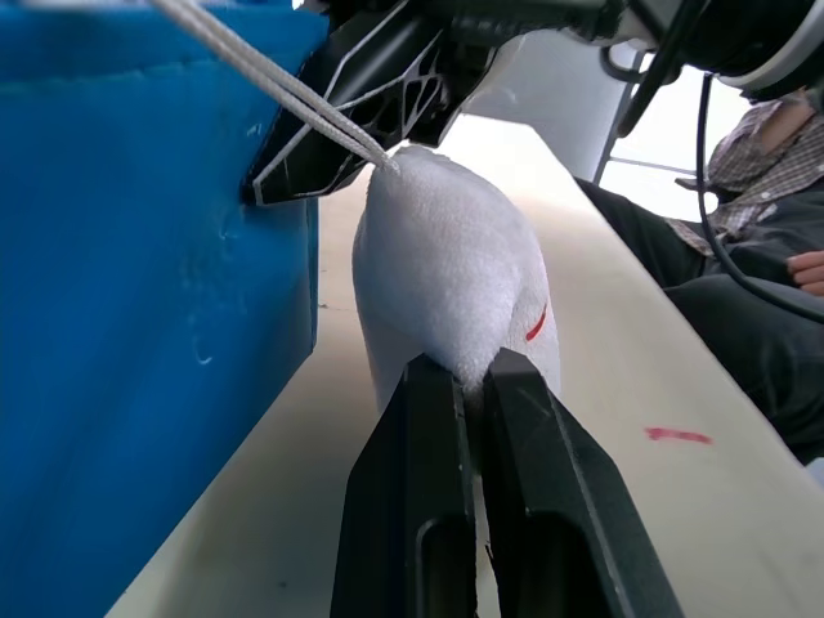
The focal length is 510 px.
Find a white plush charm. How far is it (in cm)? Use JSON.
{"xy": [447, 260], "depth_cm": 8.4}
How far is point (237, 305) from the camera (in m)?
0.089
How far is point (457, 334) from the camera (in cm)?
7.8
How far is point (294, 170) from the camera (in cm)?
8.7
